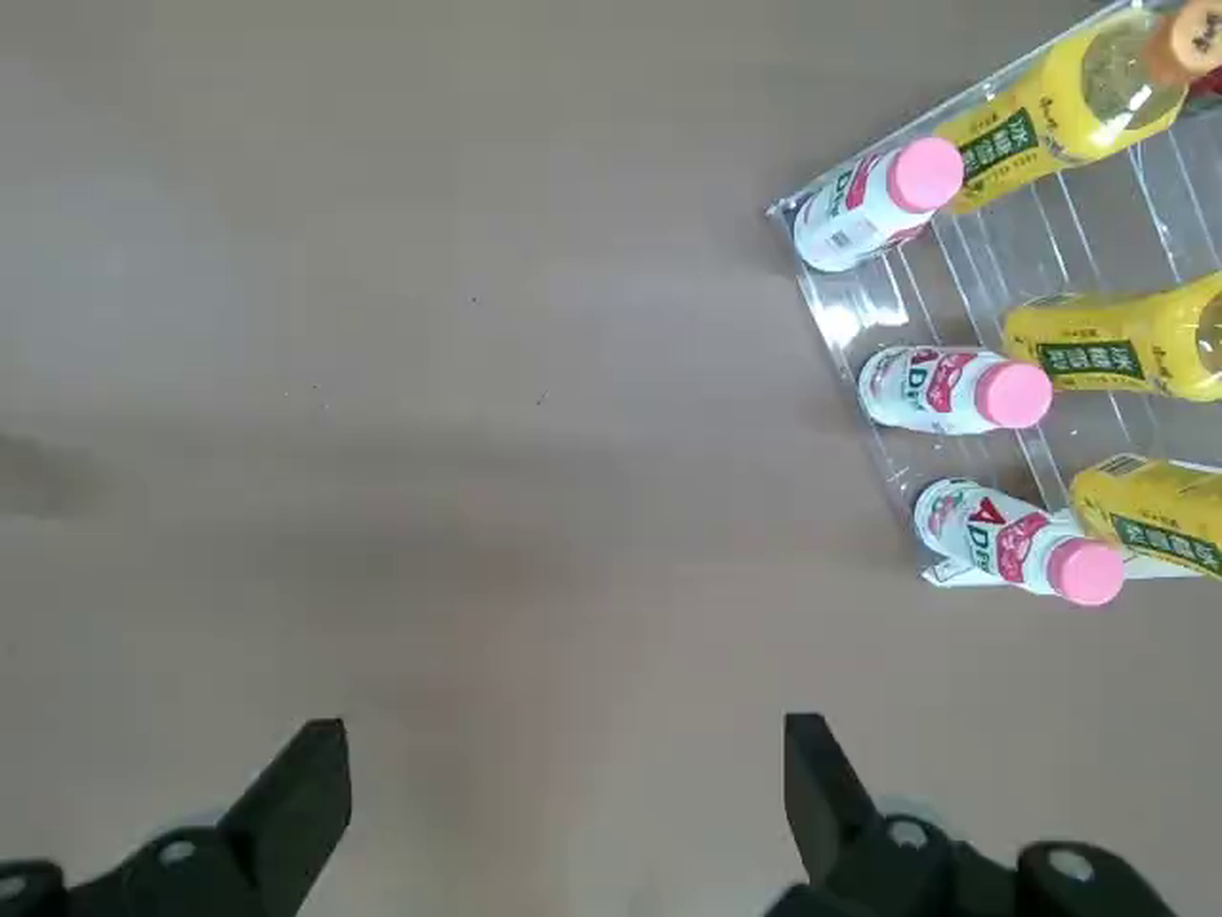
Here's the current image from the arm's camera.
**Question:** Want the pink cap at x=927, y=170 closer to the image centre? Push it from which side, left or right? Return JSON.
**Answer:** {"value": "right"}

**Question:** Starting a slow downward pan at the top of the picture, which would a viewer see before the other: the bottle at x=965, y=520 or the pink cap at x=927, y=170? Return JSON.
**Answer:** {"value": "the pink cap"}

